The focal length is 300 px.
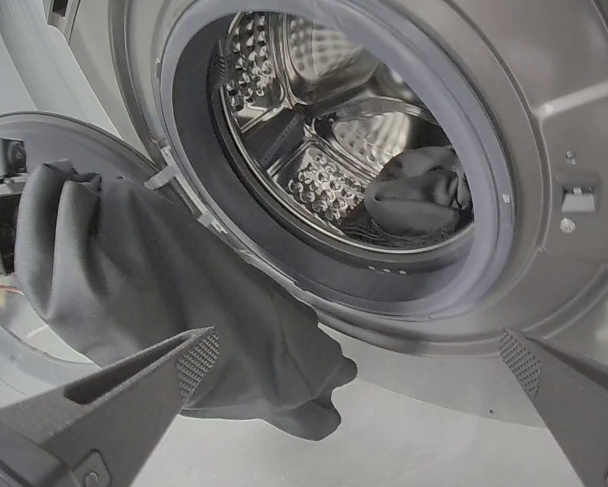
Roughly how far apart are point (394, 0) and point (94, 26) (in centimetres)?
30.9

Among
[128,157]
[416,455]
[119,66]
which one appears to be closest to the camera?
[119,66]

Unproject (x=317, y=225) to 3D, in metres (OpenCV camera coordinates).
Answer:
(0.018, -0.024, 0.412)

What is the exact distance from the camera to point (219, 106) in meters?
0.320

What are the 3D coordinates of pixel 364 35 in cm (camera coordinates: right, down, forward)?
(2.5, -9.3, 11.3)

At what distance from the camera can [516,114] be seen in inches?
4.05

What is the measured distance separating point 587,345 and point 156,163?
0.478m

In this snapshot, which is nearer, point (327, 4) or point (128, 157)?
point (327, 4)

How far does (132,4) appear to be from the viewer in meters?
0.188

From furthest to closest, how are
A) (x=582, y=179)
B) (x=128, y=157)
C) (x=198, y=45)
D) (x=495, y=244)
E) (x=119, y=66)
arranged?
1. (x=128, y=157)
2. (x=119, y=66)
3. (x=198, y=45)
4. (x=495, y=244)
5. (x=582, y=179)

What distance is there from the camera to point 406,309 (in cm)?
29.4

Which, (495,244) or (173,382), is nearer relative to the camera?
(173,382)

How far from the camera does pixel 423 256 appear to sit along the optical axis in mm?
311

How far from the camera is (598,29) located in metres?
0.056

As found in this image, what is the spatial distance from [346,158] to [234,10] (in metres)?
0.442

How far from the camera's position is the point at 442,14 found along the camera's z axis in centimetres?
9.0

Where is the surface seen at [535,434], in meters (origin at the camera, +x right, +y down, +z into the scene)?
(0.342, 0.324, 0.362)

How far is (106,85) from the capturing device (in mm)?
303

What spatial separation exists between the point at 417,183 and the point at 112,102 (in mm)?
396

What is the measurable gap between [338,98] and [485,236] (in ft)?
1.336

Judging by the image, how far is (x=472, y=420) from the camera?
1.424 feet

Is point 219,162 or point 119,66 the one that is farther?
point 219,162

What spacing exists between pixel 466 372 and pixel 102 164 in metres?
0.479
